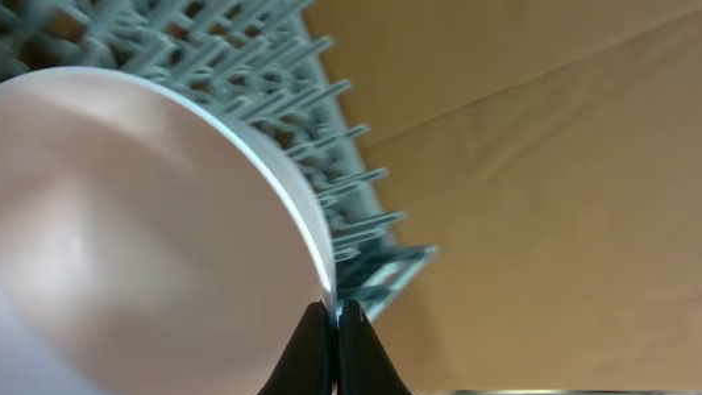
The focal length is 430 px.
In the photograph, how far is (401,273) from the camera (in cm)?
45.8

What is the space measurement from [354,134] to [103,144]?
0.450 metres

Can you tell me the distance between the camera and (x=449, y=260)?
2.008 ft

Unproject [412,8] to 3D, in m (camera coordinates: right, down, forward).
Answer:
(0.077, -0.237, 0.531)

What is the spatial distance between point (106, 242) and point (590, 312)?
563 millimetres

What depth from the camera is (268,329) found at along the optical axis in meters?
0.135

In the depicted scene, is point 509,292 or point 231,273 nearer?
point 231,273

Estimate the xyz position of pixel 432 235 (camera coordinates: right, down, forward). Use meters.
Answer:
(0.114, 0.052, 0.613)

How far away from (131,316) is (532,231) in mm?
499

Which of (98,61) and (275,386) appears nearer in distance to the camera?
(275,386)

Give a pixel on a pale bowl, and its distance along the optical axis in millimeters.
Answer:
[107, 237], 139 millimeters

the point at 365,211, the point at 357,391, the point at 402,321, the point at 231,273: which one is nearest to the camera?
the point at 357,391

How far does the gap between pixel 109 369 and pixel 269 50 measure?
0.426 m

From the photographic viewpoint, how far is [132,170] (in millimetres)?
129

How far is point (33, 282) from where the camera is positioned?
0.440 ft

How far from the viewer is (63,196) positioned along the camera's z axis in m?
0.132

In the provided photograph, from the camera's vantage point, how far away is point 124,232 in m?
0.140

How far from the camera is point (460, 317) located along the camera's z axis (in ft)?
2.072
